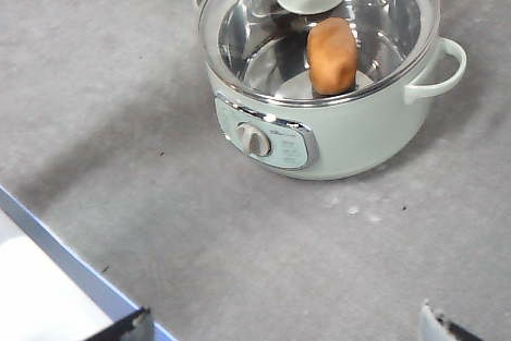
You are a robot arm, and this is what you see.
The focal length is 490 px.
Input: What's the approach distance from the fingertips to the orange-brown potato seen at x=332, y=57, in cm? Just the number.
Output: 41.7
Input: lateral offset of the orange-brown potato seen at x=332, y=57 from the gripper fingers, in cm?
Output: right by 3.9
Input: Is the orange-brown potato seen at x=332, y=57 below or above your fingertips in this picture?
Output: above
